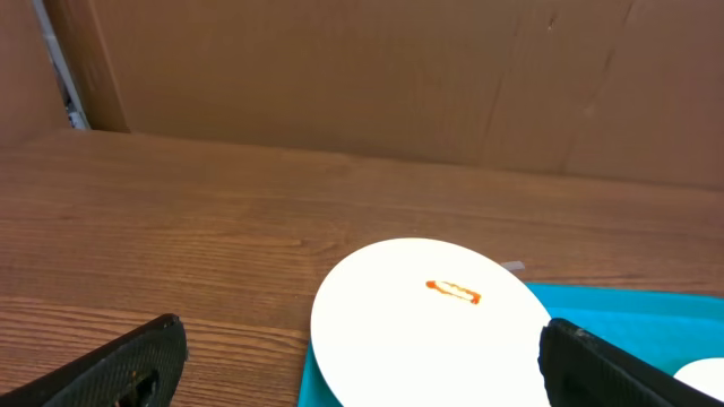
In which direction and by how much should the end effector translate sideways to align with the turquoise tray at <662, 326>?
10.7 in right
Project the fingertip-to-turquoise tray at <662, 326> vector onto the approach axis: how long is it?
7.0 in
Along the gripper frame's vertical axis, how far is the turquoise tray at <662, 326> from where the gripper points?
6.8 in down
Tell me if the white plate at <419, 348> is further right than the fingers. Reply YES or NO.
YES
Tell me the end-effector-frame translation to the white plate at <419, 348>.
1.7 in right, 6.0 in down, 5.3 in forward
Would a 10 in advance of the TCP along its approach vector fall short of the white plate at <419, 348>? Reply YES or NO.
NO
